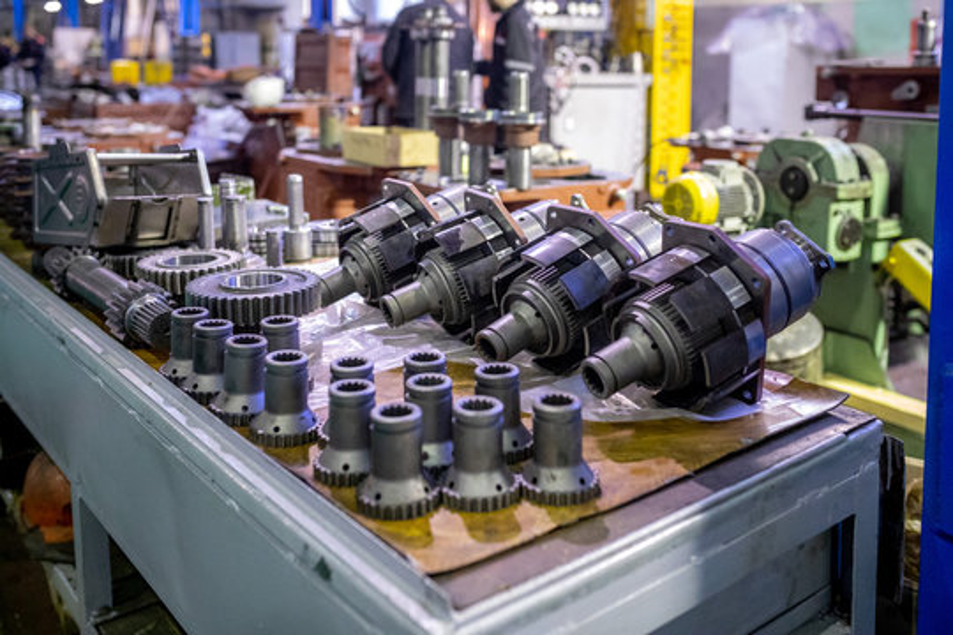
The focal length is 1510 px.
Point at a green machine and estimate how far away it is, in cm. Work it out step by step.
Pixel: (846, 233)
Endpoints: (812, 136), (876, 385)
Size in pixels = sqrt((876 - 812)**2 + (385 - 136)**2) = 257 px
Physical size ~ 79.9 cm
Depth = focal length * physical size / size in pixels = 1510 * 79.9 / 257 = 469.5 cm
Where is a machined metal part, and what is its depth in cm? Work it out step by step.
Pixel: (708, 313)
Endpoints: (593, 392), (812, 242)
Size in pixels = sqrt((812 - 593)**2 + (392 - 242)**2) = 265 px
Physical size ~ 39.1 cm
Depth = focal length * physical size / size in pixels = 1510 * 39.1 / 265 = 222.8 cm
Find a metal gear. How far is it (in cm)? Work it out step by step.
Pixel: (255, 293)
Endpoints: (186, 297), (316, 291)
Size in pixels = sqrt((316 - 186)**2 + (297 - 291)**2) = 130 px
Physical size ~ 22.3 cm
Depth = focal length * physical size / size in pixels = 1510 * 22.3 / 130 = 259.0 cm
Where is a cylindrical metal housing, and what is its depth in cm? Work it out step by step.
Pixel: (396, 466)
Endpoints: (396, 403), (396, 519)
Size in pixels = 519 - 403 = 116 px
Physical size ~ 15.2 cm
Depth = focal length * physical size / size in pixels = 1510 * 15.2 / 116 = 197.9 cm
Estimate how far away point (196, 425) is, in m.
2.255
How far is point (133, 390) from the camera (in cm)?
244.8
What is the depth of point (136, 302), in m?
2.666
